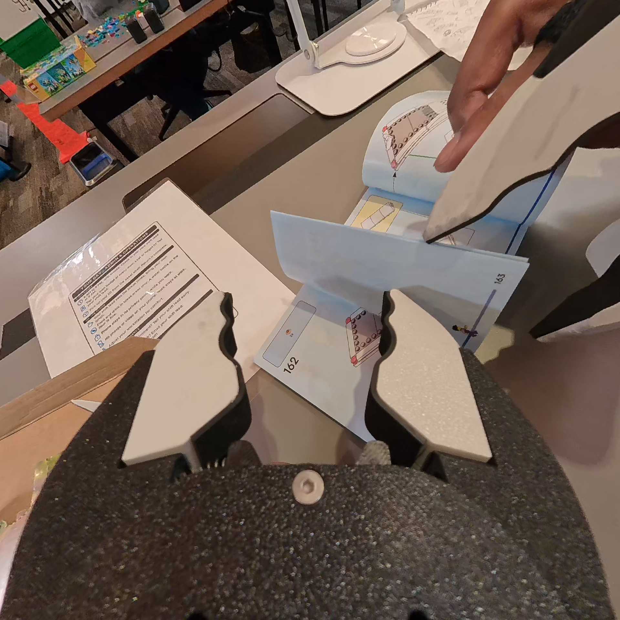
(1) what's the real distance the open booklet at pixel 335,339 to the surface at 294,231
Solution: 0.084 m.
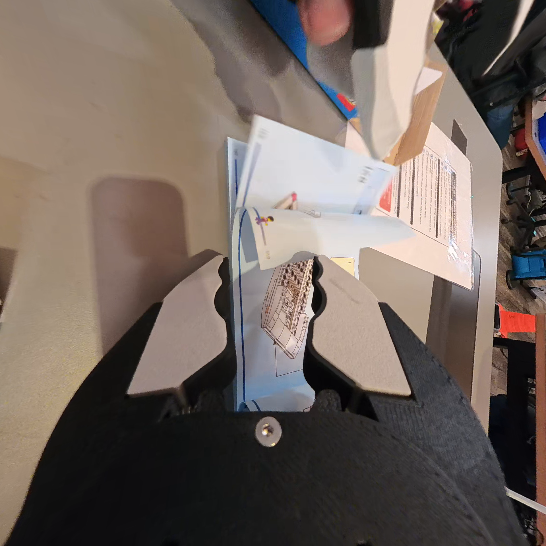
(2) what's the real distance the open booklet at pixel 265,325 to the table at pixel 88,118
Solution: 0.162 m.
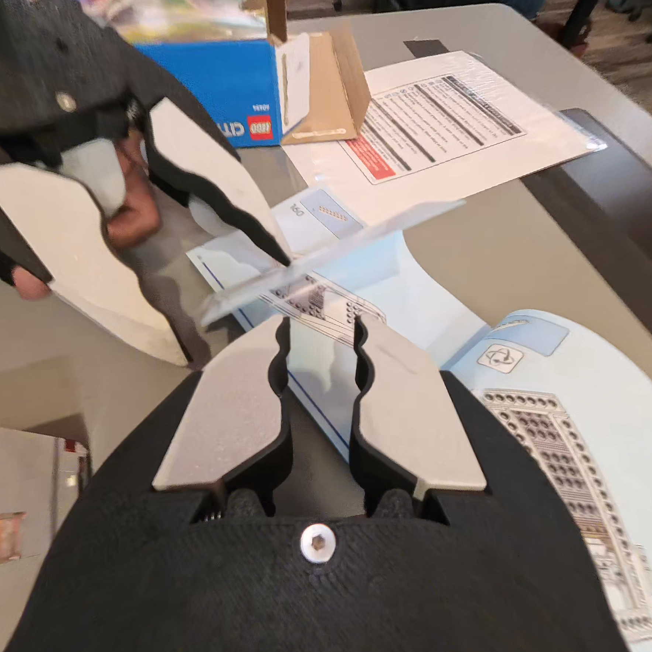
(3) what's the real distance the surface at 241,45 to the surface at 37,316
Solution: 0.236 m.
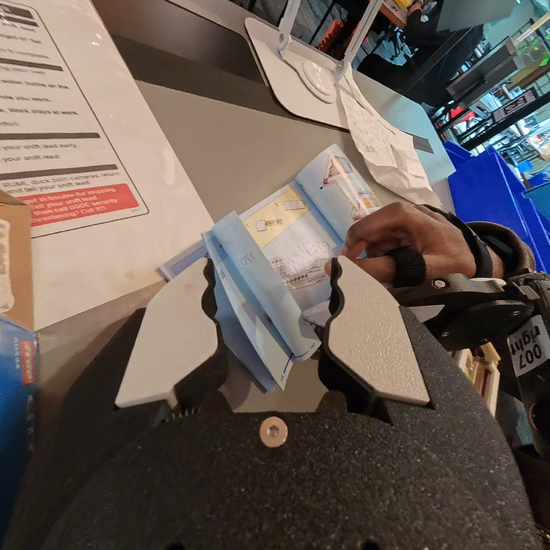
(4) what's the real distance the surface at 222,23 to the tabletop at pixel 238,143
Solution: 0.194 m.
